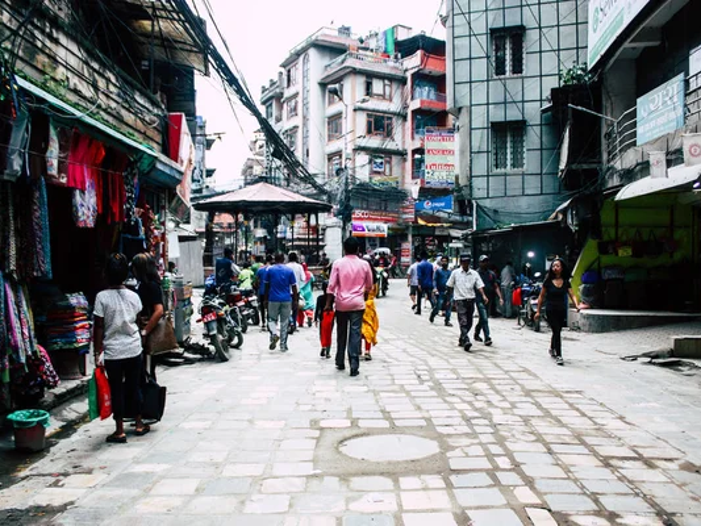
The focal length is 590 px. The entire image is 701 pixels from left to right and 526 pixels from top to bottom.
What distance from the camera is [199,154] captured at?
35667mm

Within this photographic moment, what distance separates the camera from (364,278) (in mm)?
8955

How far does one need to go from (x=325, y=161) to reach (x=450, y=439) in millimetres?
44879

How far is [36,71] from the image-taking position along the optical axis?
8.08 meters

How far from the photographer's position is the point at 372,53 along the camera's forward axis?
47231mm

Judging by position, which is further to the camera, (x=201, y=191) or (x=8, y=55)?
(x=201, y=191)

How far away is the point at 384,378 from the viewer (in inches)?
330

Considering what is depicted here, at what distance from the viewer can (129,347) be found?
17.7 ft

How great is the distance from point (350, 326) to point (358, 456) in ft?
12.7

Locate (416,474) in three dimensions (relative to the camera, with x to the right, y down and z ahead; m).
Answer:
(0.50, 1.60, 4.46)

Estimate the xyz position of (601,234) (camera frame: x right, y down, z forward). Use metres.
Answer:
(6.40, -0.72, 14.98)

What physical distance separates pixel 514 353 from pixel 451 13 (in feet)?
58.7

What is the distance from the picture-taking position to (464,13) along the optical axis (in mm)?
23981

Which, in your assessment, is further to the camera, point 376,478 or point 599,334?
point 599,334

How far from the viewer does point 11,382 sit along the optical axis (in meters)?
6.05

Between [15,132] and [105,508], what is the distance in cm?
358

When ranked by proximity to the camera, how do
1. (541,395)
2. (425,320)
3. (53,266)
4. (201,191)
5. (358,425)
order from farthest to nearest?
(201,191), (425,320), (53,266), (541,395), (358,425)

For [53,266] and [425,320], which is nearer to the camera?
[53,266]

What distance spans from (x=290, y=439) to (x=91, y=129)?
4257 mm

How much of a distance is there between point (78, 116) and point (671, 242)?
1368 centimetres

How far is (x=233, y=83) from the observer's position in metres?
9.73

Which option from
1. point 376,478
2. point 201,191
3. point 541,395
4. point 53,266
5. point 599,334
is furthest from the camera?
point 201,191

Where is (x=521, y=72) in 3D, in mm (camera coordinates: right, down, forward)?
(6956, -7732, 23916)
